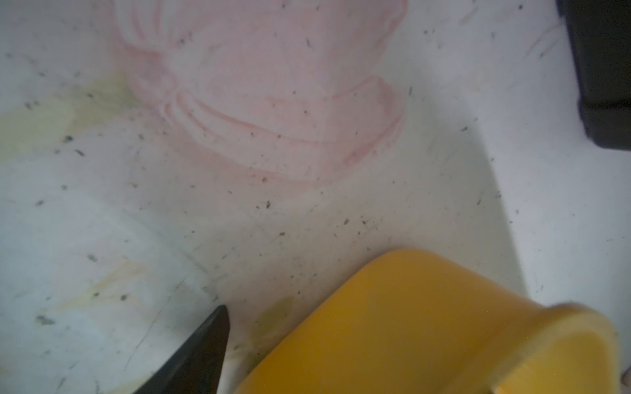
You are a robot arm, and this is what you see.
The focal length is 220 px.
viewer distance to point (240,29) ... 7.4 cm
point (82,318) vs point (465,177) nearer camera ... Point (82,318)
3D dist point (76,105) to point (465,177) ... 16.7 cm
